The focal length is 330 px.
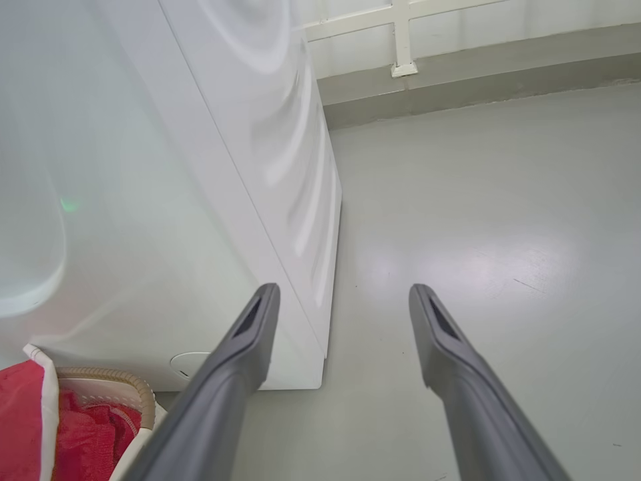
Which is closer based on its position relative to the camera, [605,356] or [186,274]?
[186,274]

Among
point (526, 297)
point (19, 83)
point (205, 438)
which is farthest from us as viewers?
point (526, 297)

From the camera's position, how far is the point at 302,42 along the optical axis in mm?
485

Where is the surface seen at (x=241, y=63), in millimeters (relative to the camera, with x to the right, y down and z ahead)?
(-65, -145, 268)

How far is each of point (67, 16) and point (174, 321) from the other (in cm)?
23.1

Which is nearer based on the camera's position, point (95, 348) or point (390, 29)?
point (95, 348)

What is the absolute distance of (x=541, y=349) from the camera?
1.268 feet

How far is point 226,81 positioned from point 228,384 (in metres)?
0.23

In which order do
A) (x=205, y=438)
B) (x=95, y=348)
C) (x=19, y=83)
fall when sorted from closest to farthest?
(x=205, y=438) → (x=19, y=83) → (x=95, y=348)

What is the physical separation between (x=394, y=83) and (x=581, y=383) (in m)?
0.83

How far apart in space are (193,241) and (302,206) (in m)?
0.20

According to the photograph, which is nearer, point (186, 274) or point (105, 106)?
point (105, 106)

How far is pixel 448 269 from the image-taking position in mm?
510

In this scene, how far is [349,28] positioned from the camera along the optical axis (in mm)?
875

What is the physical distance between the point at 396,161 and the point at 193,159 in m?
0.64

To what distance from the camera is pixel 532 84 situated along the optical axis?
83.5 cm

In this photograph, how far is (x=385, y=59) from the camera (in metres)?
0.97

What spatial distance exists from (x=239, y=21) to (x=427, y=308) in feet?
0.95

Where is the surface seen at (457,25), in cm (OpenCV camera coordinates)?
(41.7, -65.8, 97.3)

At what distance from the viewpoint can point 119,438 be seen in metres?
0.36

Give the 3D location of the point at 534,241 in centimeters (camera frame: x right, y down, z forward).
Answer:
(33.9, 0.2, 50.7)

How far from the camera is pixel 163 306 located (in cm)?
27.9

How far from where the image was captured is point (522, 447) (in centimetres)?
5.3
